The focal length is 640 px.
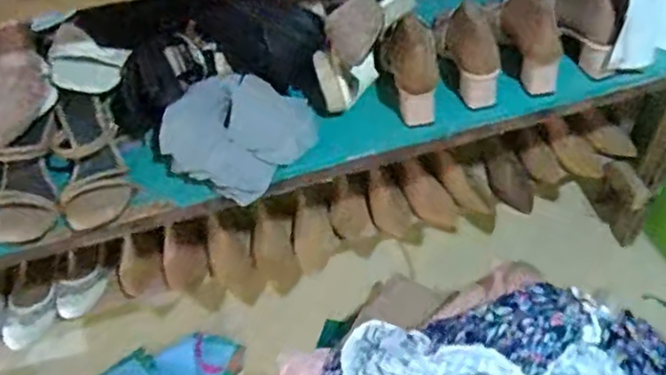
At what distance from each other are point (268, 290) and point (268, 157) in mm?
652

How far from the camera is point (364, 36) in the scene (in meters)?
0.910

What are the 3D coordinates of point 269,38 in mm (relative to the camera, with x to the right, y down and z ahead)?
(-85, -213, 959)

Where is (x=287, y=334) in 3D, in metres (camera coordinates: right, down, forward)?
(-0.096, 0.340, 1.496)

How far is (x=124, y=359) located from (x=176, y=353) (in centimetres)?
10.6

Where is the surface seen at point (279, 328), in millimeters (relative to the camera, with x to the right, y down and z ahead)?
(-113, 324, 1490)

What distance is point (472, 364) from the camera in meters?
0.692

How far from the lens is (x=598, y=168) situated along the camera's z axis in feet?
4.335

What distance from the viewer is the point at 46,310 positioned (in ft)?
4.007

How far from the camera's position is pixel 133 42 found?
96.1cm

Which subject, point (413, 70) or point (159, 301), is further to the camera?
point (159, 301)

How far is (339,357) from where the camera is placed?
84.9 centimetres

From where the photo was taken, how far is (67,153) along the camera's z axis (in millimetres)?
923

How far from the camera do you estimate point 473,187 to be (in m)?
1.317

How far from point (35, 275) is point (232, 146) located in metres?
0.547

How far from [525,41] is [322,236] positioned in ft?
1.871

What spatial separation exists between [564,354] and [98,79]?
720 mm

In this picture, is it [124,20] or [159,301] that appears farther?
[159,301]

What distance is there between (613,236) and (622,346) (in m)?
0.820

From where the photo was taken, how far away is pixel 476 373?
68.7 cm

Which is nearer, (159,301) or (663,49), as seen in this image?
(663,49)
